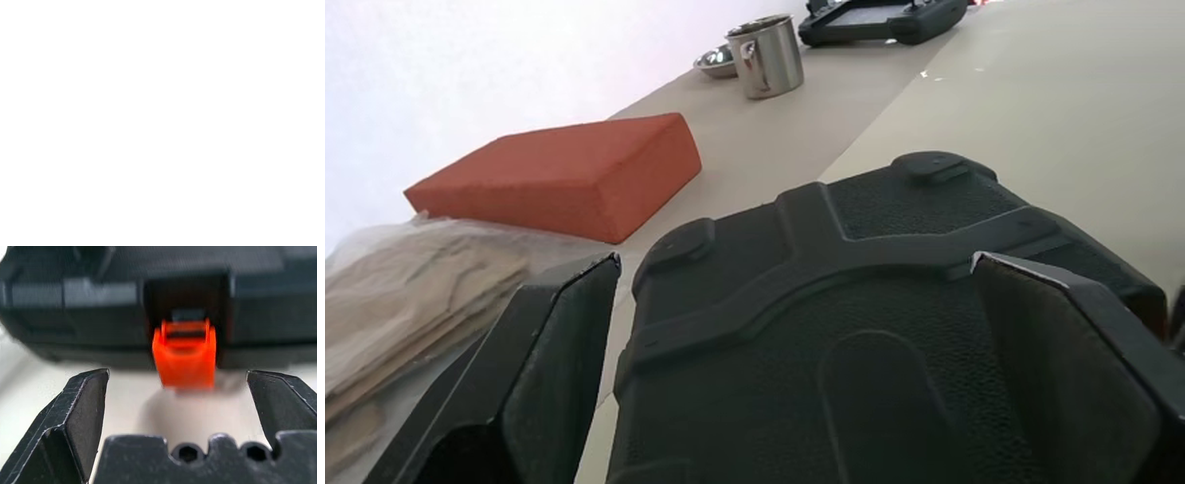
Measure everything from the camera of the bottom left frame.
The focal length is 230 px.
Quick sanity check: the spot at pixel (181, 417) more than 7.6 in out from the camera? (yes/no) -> no
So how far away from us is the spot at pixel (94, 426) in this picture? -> ~3.1 in
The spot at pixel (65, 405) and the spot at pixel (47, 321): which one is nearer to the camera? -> the spot at pixel (65, 405)
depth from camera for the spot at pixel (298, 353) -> ~4.3 in
